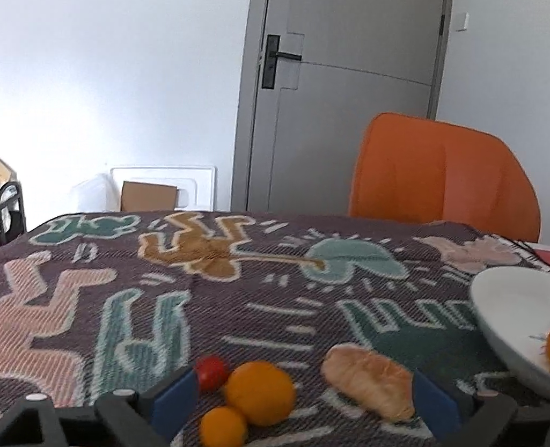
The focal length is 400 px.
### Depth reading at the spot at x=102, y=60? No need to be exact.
1.5m

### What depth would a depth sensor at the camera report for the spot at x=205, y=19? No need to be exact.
1.5m

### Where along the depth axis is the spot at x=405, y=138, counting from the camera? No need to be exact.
0.8m

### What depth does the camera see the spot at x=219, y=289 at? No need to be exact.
0.3m

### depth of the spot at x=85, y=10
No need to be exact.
1.4m

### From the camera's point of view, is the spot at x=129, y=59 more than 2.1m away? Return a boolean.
False

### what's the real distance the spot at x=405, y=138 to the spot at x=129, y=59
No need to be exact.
1.2m

